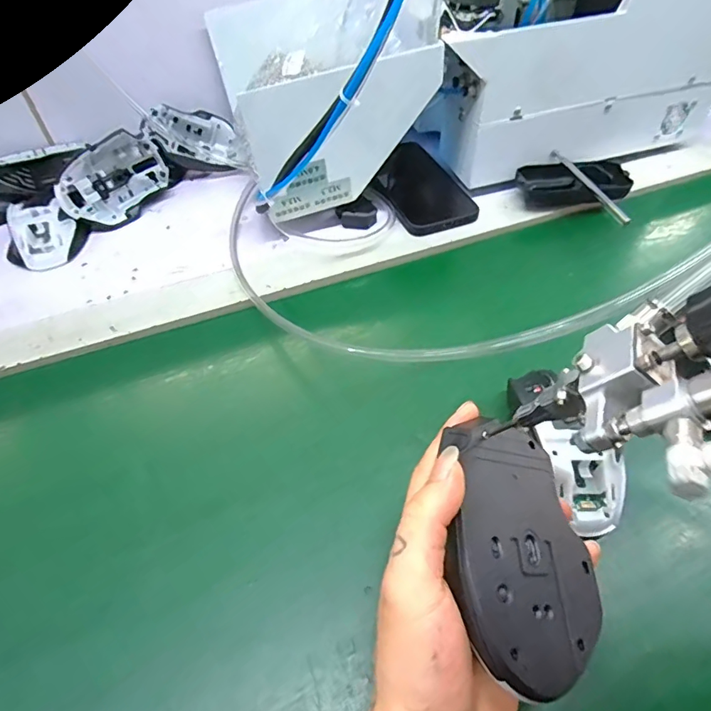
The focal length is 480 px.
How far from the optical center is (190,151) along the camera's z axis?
55.9 cm

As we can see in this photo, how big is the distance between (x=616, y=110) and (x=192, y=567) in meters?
0.57

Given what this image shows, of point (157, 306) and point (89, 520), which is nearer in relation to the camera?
point (89, 520)

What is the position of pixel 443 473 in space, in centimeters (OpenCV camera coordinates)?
(3.8, 5.0, 20.6)

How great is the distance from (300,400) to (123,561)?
0.531 ft

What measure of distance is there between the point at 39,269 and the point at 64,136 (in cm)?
18.0

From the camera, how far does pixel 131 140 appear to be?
1.655ft

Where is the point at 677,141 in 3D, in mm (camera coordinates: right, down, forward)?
(381, -254, 572)

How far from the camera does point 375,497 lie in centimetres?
32.8

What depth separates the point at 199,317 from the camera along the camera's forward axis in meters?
0.43

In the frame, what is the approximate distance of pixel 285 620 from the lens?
0.921 feet

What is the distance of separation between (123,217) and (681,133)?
63.8cm

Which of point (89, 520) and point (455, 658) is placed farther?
point (89, 520)

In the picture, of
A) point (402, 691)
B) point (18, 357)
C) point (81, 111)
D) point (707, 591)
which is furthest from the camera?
point (81, 111)

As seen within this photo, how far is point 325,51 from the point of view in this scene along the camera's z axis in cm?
51.4

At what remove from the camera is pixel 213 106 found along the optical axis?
22.47 inches

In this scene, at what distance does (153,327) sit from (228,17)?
34.4 cm

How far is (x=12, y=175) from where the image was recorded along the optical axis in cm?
49.4

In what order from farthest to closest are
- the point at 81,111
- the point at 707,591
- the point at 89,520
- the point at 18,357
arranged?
the point at 81,111
the point at 18,357
the point at 89,520
the point at 707,591

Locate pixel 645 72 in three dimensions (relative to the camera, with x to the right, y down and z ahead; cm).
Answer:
(29.1, -28.4, 48.4)

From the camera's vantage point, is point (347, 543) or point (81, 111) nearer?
point (347, 543)

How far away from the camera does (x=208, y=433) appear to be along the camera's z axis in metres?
0.37

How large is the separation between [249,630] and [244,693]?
0.099 ft
